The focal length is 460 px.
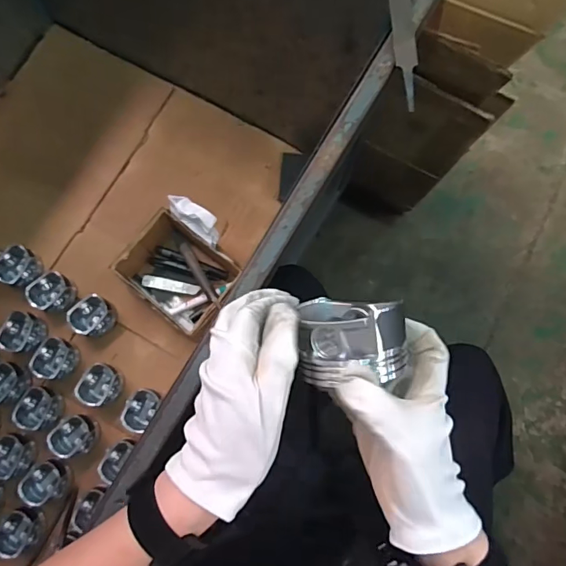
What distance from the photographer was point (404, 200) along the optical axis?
0.95 meters

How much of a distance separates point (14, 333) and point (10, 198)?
0.28m

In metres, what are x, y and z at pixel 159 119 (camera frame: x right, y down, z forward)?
(-0.259, -0.332, 0.959)

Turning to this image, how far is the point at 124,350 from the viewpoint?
2.796 ft

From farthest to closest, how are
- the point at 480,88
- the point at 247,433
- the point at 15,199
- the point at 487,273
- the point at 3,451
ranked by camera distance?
the point at 487,273
the point at 15,199
the point at 3,451
the point at 480,88
the point at 247,433

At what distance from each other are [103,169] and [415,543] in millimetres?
889

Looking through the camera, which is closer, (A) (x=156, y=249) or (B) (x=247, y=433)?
(B) (x=247, y=433)

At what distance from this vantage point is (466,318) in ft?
3.50

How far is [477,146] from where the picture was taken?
1.19 metres

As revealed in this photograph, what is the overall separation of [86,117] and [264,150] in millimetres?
379

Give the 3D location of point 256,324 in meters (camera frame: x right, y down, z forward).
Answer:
(-0.020, 0.030, 0.312)

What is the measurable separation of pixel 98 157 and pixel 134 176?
8.5 centimetres

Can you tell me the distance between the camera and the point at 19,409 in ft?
2.57

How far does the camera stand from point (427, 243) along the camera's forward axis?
1.18m

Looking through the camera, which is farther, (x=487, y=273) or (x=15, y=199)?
(x=487, y=273)

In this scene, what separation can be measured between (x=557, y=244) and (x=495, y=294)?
20.2 cm

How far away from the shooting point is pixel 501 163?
1.19m

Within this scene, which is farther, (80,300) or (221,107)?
(221,107)

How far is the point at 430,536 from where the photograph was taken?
0.898ft

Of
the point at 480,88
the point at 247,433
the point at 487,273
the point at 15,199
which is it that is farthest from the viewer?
the point at 487,273

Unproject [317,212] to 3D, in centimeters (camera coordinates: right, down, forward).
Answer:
(6.1, -12.7, 88.0)

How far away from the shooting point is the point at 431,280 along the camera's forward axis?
112.5 cm

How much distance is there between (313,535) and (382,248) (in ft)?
2.78
